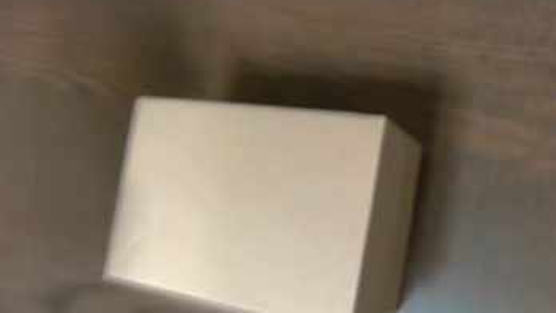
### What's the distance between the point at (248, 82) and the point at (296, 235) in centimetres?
around 20.5 cm

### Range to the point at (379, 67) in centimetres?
around 42.8 cm

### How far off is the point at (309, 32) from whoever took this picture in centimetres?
around 46.7 cm

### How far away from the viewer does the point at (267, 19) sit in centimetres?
around 49.1 cm

